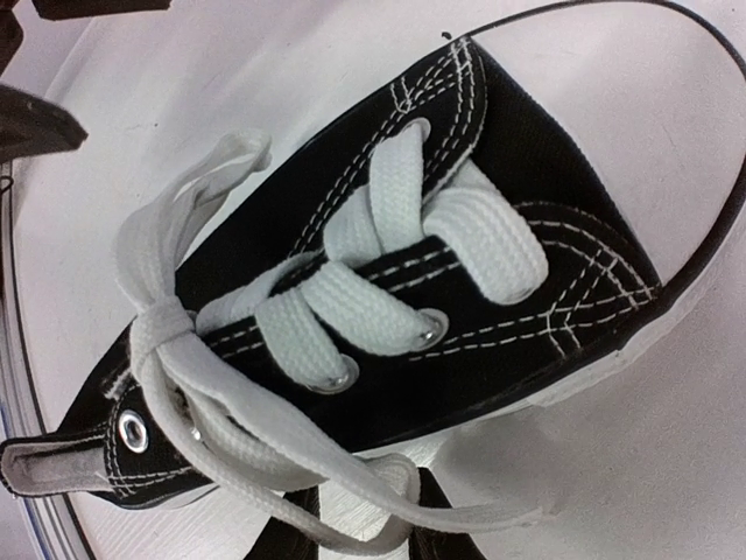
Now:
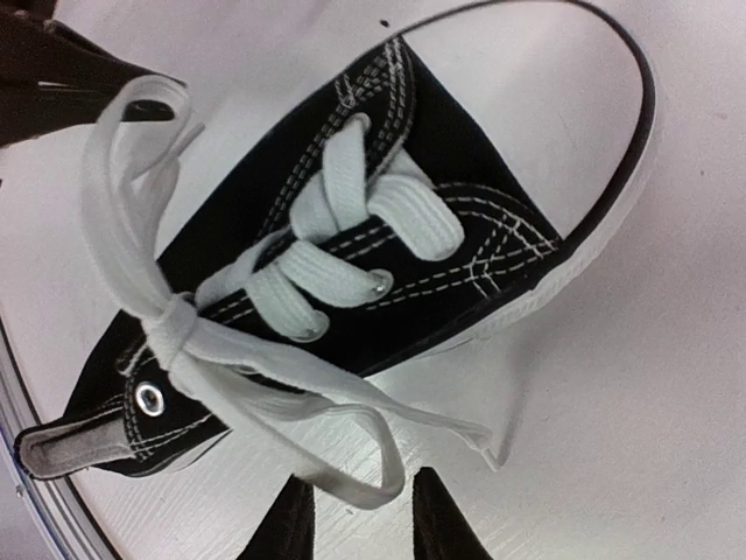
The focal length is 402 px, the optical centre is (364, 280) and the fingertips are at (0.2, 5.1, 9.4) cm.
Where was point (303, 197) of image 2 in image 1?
[342, 212]
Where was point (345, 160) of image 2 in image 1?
[397, 167]
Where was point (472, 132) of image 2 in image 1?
[560, 142]
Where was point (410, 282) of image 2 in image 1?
[469, 331]
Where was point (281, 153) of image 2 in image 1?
[321, 162]
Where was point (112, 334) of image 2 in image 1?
[112, 353]
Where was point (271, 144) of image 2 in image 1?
[310, 152]
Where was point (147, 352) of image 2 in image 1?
[131, 377]
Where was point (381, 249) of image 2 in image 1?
[438, 281]
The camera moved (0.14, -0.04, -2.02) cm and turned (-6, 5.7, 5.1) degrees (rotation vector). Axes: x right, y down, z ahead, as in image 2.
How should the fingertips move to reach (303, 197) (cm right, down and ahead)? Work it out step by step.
Match in image 1: (342, 212)
Lens distortion: small
Without the rotation = (342, 212) rotated by (6, -5.7, -5.1) degrees = (292, 171)
Disparity in y = 171 - 197 = -26 px
Pixels from centre = 171 - 280 = -109 px
Depth = (focal length * move down - pixels from centre * move ahead) / disparity = (402 * (-0.04) - (-109) * (-2.02)) / (-26) = (-16.08 - 220.18) / (-26) = -236.26 / (-26) = 9.1 cm
Right of the camera = (x - centre x) * depth / focal length = (303 - 364) * 9.1 / 402 = -1.4 cm
Down from the camera = (y - centre y) * depth / focal length = (197 - 280) * 9.1 / 402 = -1.9 cm
From the fingertips = (right, down, depth) - fingertips = (-1.4, -1.9, 9.1) - (0.2, 5.1, 9.4) = (-1.6, -7.0, -0.3) cm
Between the fingers? no
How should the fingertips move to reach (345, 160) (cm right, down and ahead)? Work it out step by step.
Match in image 1: (397, 167)
Lens distortion: small
Without the rotation = (397, 167) rotated by (6, -5.7, -5.1) degrees = (345, 120)
Disparity in y = 120 - 160 = -40 px
Pixels from centre = 120 - 280 = -160 px
Depth = (focal length * move down - pixels from centre * move ahead) / disparity = (402 * (-0.04) - (-160) * (-2.02)) / (-40) = (-16.08 - 323.2) / (-40) = -339.28 / (-40) = 8.5 cm
Right of the camera = (x - centre x) * depth / focal length = (345 - 364) * 8.5 / 402 = -0.4 cm
Down from the camera = (y - centre y) * depth / focal length = (160 - 280) * 8.5 / 402 = -2.5 cm
From the fingertips = (right, down, depth) - fingertips = (-0.4, -2.5, 8.5) - (0.2, 5.1, 9.4) = (-0.6, -7.6, -0.9) cm
Between the fingers? no
